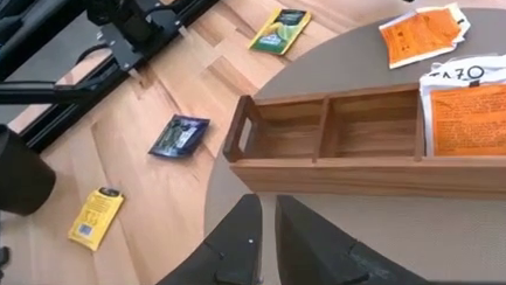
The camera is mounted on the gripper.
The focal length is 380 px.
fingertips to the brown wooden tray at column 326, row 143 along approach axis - 0.206 m
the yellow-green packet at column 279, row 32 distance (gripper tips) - 0.429 m
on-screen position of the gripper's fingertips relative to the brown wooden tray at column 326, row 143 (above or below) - Below
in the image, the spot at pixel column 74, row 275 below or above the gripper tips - Below
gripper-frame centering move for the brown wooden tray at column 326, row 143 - Right: 0.067 m, down: 0.054 m
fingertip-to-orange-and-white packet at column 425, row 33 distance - 0.344 m
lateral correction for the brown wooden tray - Right
